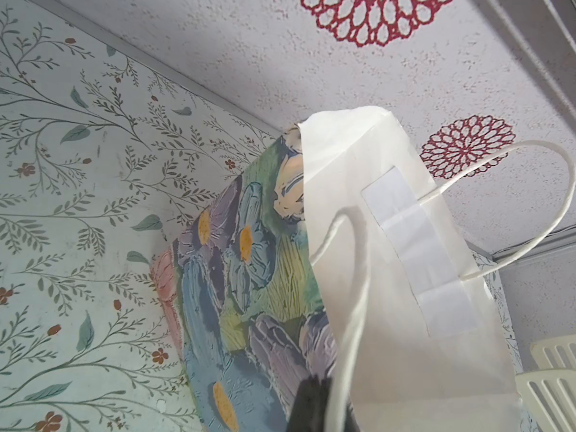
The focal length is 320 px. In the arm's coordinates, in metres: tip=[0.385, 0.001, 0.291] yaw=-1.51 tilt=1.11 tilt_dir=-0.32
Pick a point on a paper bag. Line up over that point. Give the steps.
Paper bag: at (234, 306)
Spot straight below the gripper: (124, 407)
Offset right in the picture ≈ 0.016 m
Offset up in the picture ≈ 0.050 m
Picture right, in the arm's axes = (cos(yaw), sin(yaw)) = (cos(-1.51), sin(-1.51)) = (0.061, -0.998)
Picture up, in the arm's axes = (-sin(yaw), cos(yaw)) = (0.998, 0.061)
Move = offset right × picture right + offset up × picture up = 0.016 × (0.061, -0.998) + 0.050 × (0.998, 0.061) = (0.051, -0.013) m
Target = tip + move = (0.385, 0.001) + (0.051, -0.013) = (0.436, -0.012) m
Length of the move = √(0.051² + (-0.013)²) = 0.053 m
Lined up to begin with (within 0.02 m)? 0.053 ≥ 0.02, so no
